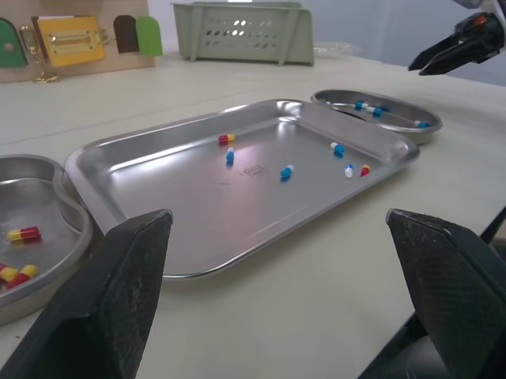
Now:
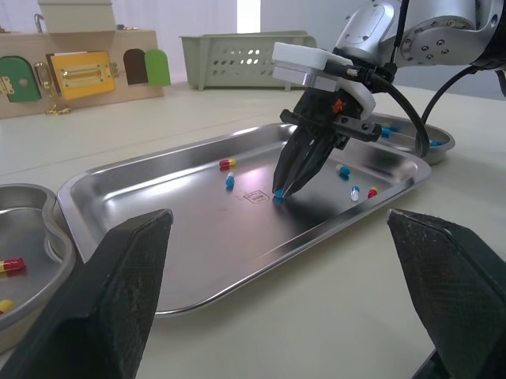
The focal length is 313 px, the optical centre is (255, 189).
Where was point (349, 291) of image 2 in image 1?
[344, 259]
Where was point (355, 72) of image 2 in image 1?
moved
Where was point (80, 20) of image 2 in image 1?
out of view
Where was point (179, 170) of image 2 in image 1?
[180, 144]
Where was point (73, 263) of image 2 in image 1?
[91, 233]
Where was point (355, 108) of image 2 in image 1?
moved
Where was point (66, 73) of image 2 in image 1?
[54, 39]
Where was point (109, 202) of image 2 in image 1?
[114, 174]
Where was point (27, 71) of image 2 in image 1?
[12, 34]
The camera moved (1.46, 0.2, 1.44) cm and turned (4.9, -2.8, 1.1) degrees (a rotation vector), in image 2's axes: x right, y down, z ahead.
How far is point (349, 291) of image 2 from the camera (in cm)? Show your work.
In image 1: (344, 259)
Lens distortion: small
Without the rotation = (344, 259) rotated by (-4.9, 2.8, -1.1) degrees = (365, 287)
Parallax in x = 365 − 349 = 16 px
Pixels from centre = 365 − 255 = 110 px
Depth = (focal length × move right − pixels from centre × move ahead) ÷ parallax = (313 × 1.46 − 110 × 1.44) ÷ 16 = (456.98 − 158.4) ÷ 16 = 298.58 ÷ 16 = 18.7 cm
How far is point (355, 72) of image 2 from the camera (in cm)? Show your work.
In image 1: it moved, so can't triangulate
Depth by eye ≈ 24.2 cm
